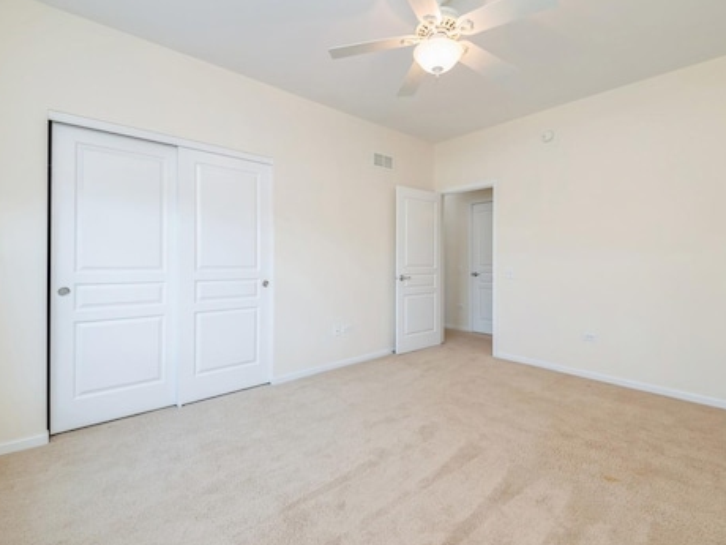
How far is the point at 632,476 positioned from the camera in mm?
1946

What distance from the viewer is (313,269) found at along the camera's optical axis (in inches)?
151

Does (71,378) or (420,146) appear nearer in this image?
(71,378)

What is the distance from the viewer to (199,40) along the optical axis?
277cm

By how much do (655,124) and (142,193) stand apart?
4.34 metres

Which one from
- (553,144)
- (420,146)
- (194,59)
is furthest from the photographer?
(420,146)

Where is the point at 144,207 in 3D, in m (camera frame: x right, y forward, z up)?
(-1.65, 2.91, 0.50)

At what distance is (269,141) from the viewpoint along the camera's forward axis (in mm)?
3494

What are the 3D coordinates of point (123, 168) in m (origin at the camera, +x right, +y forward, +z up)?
(-1.75, 2.82, 0.78)

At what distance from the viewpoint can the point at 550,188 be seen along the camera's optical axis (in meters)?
3.81

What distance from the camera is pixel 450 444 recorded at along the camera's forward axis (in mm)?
2344

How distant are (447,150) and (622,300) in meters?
2.80

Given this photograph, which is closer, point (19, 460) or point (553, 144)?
point (19, 460)

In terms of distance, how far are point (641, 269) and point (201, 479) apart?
3.77 metres

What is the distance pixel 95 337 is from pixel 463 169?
4162 millimetres

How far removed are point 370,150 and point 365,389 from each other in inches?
104

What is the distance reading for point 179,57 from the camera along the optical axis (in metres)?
2.97

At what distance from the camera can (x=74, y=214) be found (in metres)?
2.64

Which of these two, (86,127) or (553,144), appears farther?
(553,144)

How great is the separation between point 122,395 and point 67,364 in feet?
1.40

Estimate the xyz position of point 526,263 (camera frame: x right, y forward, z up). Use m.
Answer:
(1.88, 4.04, 0.12)

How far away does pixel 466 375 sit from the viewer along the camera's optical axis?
3716mm

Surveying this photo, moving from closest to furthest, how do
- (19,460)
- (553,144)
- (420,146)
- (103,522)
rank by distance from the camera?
(103,522) → (19,460) → (553,144) → (420,146)
